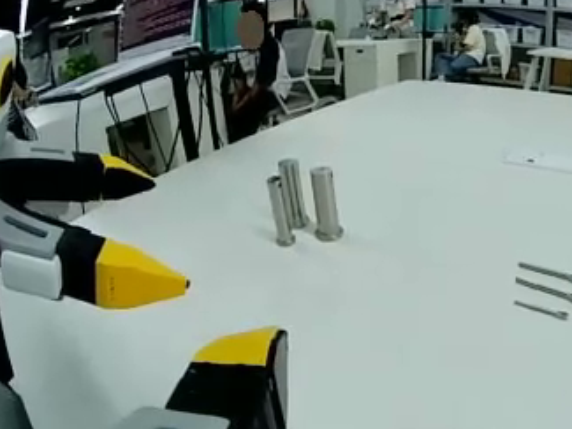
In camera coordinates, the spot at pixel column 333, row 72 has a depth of 3658 millimetres.
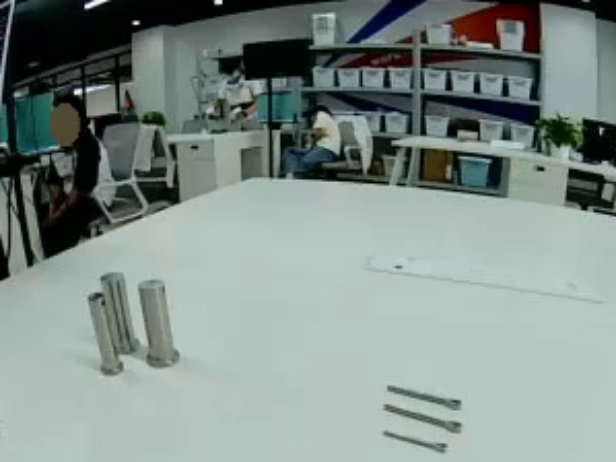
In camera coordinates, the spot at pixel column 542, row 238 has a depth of 679 millimetres.
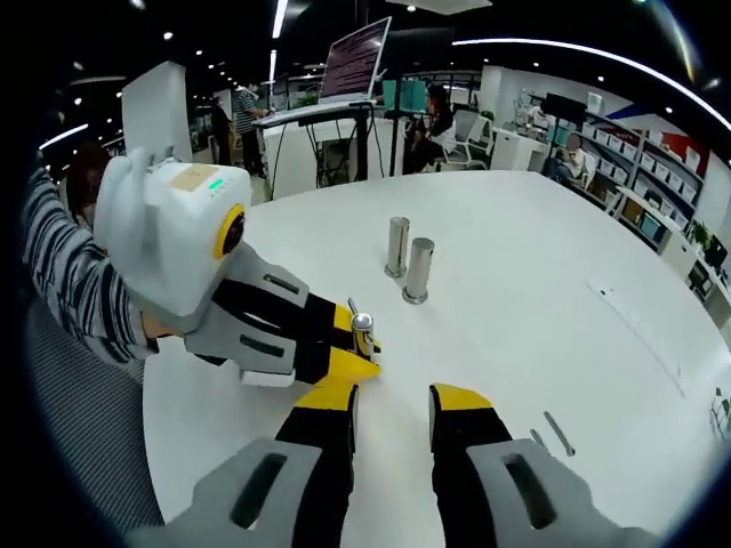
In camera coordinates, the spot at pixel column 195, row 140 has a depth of 3129 millimetres.
